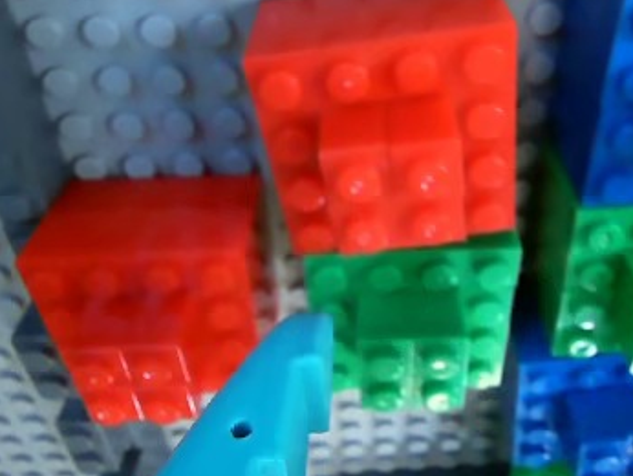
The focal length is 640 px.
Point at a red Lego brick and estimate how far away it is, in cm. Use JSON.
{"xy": [385, 85], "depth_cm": 7.1}
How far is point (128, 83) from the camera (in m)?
0.088
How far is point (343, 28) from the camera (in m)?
0.072
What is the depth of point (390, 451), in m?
0.142
